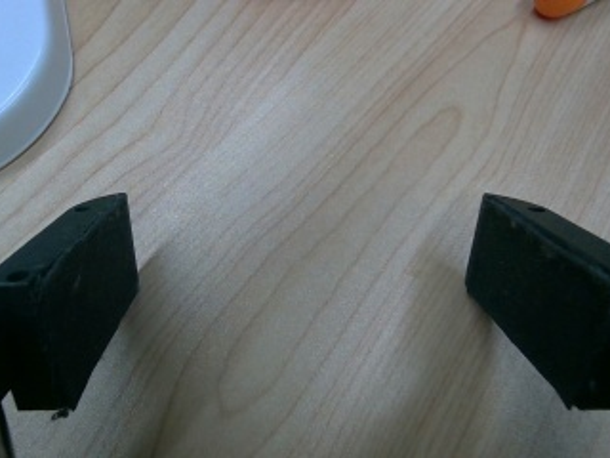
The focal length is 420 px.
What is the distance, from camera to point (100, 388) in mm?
86

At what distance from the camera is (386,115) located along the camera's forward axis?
123 mm

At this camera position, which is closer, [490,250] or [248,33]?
[490,250]

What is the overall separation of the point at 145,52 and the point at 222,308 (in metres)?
0.09

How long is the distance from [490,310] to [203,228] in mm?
68

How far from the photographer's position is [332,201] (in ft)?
0.36

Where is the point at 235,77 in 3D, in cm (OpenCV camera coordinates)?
(-2.1, -4.6, 12.5)

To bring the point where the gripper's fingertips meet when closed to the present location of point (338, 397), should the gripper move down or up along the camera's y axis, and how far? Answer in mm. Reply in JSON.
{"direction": "down", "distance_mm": 34}

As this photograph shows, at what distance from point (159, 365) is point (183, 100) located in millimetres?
75

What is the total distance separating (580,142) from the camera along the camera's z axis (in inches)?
4.87

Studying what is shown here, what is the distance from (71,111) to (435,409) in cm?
12.3

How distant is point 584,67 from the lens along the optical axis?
13.6cm

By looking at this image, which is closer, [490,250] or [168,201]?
[490,250]

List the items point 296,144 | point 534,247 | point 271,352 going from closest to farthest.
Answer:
1. point 534,247
2. point 271,352
3. point 296,144

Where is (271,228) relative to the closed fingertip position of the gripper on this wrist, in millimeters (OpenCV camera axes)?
(-10, -2, -7)

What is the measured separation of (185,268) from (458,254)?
68 mm

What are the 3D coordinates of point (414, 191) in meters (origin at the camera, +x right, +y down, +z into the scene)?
(0.029, -0.010, 0.113)

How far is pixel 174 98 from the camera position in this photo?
0.12m

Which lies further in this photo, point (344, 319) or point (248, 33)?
point (248, 33)

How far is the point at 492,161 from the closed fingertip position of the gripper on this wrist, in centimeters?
5.5

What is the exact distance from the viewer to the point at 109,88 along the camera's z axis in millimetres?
120

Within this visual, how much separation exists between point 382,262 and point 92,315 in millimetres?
66

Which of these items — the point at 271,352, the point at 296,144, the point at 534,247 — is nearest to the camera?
the point at 534,247

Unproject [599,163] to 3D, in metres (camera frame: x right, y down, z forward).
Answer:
(0.082, -0.018, 0.121)

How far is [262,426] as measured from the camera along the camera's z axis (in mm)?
86

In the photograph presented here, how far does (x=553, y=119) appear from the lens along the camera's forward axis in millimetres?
127

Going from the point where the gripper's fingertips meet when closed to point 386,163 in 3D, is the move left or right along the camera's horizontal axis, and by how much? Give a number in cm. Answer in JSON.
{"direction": "right", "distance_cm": 2.1}
